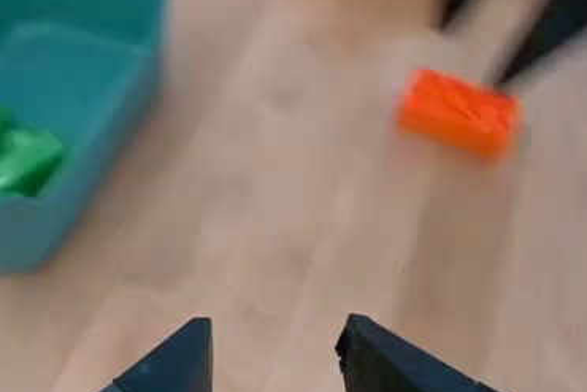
Prompt: Need the closer of the teal bin and the orange block to the camera.
Response: orange block

Prompt: Hey, how wide's the orange block, in inches?
Response: 1.3

Prompt: I'd like the real length of the orange block, please. [inches]
Response: 2.5

Prompt: The orange block located at (x=457, y=111) from the teal bin located at (x=38, y=32), distance, in inches?
Response: 10.8

